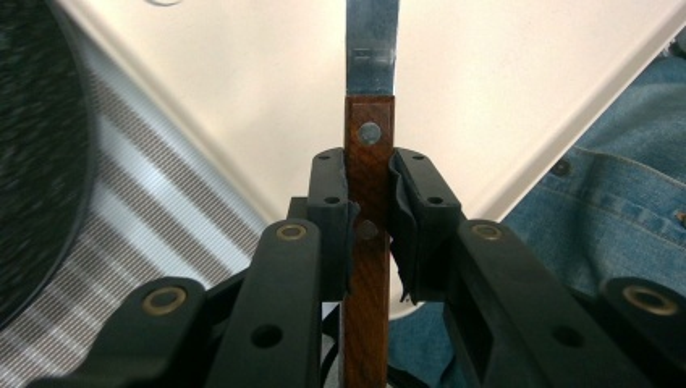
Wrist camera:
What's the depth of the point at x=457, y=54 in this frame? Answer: 20.8 cm.
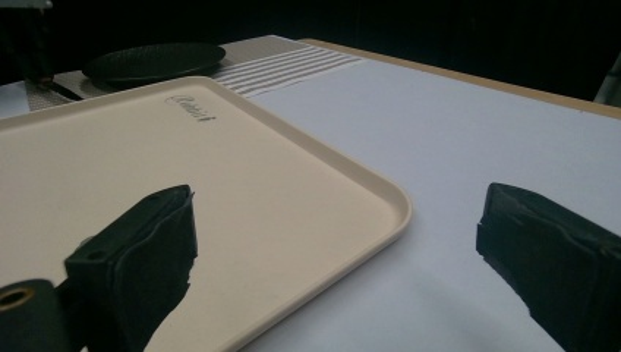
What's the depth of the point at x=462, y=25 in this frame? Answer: 142.7 cm.
